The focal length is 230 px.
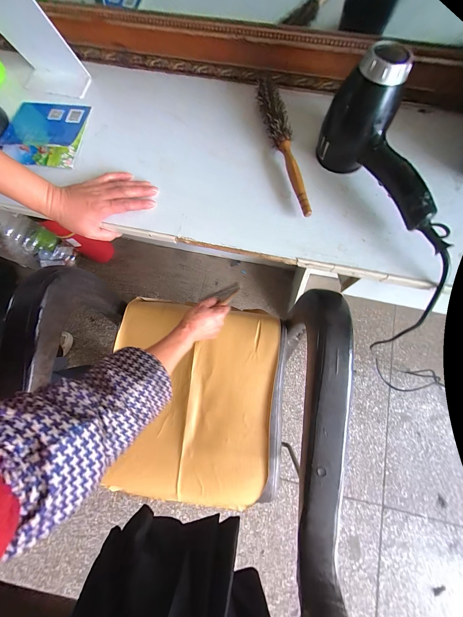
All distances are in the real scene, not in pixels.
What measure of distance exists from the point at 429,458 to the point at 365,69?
51.58 inches

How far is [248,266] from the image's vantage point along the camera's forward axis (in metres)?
1.133

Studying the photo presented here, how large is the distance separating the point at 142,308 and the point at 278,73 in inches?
23.63

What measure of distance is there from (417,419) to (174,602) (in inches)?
44.52

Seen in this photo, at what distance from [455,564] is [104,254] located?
6.164 ft

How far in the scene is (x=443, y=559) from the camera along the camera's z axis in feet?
2.877

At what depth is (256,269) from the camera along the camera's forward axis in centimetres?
113.8

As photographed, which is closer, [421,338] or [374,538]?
[374,538]

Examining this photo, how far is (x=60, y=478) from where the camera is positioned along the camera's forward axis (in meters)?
0.177

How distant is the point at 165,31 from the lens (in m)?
0.395

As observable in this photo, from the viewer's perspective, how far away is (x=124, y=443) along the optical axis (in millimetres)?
252

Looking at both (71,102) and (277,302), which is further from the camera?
(277,302)

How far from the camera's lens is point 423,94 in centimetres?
38.9

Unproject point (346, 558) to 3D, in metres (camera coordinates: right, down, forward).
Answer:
(0.435, 0.946, 0.872)

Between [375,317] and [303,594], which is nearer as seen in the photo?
[303,594]

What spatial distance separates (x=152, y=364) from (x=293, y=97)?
0.522 meters

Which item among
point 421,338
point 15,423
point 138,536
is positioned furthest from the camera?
point 421,338

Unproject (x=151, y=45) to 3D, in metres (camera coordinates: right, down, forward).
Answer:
(-0.142, -0.467, 0.409)

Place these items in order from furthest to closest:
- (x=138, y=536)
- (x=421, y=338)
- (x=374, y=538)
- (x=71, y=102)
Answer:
(x=421, y=338) → (x=374, y=538) → (x=71, y=102) → (x=138, y=536)

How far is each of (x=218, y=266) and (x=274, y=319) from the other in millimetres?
580

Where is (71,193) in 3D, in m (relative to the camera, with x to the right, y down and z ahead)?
(-0.242, -0.174, 0.349)

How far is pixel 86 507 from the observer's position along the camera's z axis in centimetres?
90.9

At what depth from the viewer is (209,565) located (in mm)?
295
